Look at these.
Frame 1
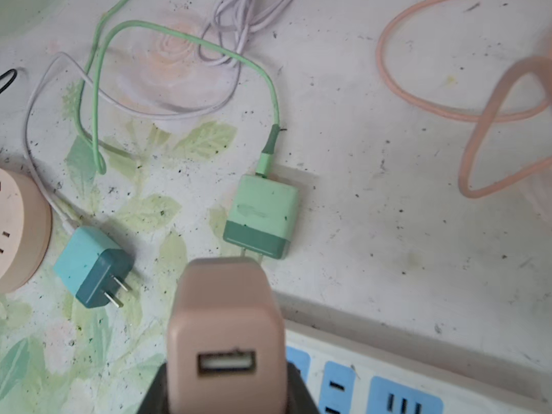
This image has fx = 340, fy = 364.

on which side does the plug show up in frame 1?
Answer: left
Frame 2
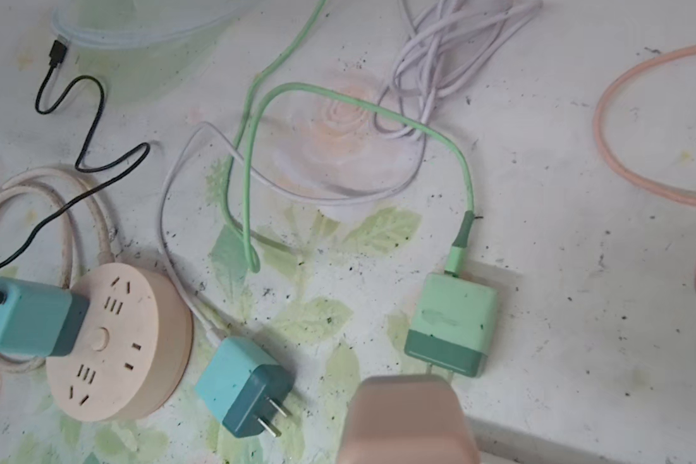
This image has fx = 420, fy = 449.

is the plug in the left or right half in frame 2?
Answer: left
